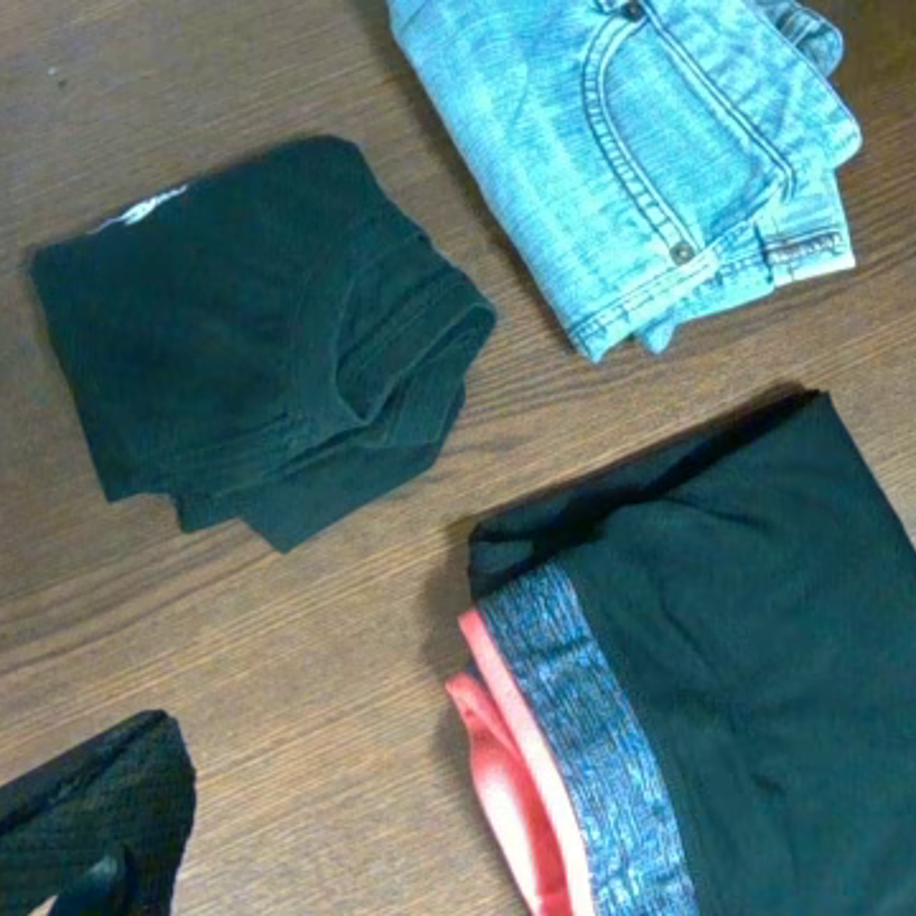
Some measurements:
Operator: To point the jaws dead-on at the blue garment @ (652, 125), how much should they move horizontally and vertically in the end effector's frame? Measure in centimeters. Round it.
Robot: Right by 3 centimeters, up by 5 centimeters
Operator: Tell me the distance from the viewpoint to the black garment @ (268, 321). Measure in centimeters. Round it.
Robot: 34 centimeters
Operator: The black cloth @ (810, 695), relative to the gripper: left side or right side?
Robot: Right
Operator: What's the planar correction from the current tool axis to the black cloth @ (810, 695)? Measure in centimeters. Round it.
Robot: Right by 9 centimeters, down by 15 centimeters
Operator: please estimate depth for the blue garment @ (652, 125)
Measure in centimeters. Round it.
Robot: 35 centimeters
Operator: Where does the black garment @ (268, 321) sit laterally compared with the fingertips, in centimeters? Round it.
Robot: Left by 13 centimeters
